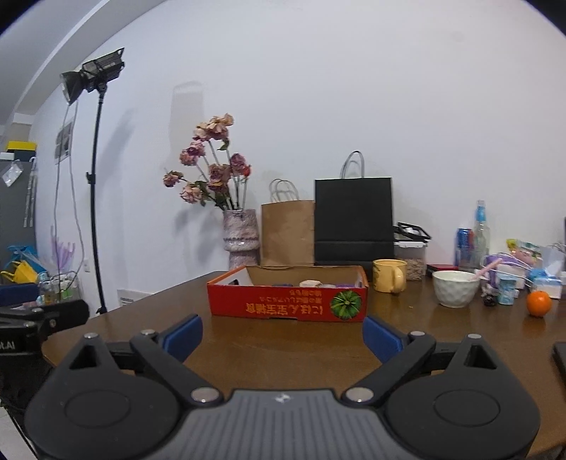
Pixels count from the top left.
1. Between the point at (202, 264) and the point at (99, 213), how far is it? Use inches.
Roughly 34.3 in
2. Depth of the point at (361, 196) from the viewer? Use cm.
Roughly 78.0 cm
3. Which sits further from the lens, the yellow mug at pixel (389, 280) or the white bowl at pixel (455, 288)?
The yellow mug
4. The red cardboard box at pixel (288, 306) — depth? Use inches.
Roughly 20.0 in
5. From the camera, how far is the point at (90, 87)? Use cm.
Roughly 75.6 cm
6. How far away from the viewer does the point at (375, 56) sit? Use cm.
Roughly 76.9 cm
